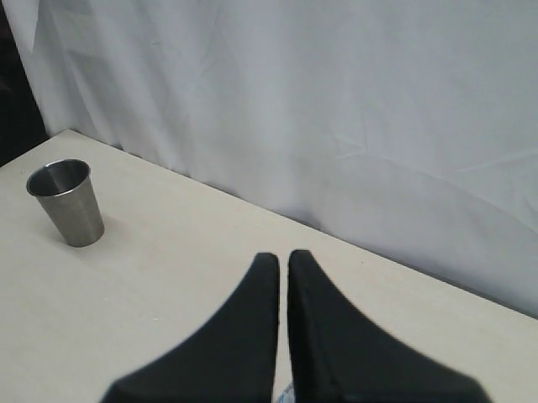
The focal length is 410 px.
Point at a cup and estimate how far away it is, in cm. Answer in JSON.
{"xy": [66, 202], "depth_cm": 63.1}
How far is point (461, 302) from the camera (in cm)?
58.8
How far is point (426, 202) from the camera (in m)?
0.58
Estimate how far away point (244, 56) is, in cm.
59.1
